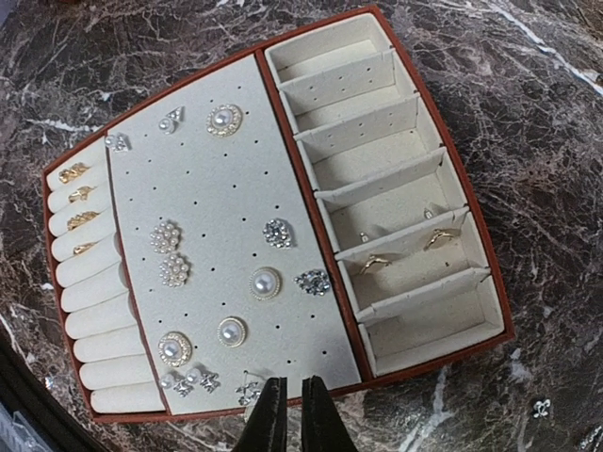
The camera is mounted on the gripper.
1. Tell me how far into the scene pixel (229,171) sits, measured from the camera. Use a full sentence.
The distance between the lens and pixel (229,171) is 12.8 cm.
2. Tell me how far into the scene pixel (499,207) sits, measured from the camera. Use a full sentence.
The distance between the lens and pixel (499,207) is 12.5 cm.
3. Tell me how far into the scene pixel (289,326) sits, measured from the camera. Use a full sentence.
The distance between the lens and pixel (289,326) is 11.5 cm.
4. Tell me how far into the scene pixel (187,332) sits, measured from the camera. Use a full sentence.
The distance between the lens and pixel (187,332) is 12.3 cm.
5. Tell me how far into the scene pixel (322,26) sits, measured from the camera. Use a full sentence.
The distance between the lens and pixel (322,26) is 12.7 cm.
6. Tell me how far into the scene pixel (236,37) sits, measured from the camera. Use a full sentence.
The distance between the lens and pixel (236,37) is 16.4 cm.
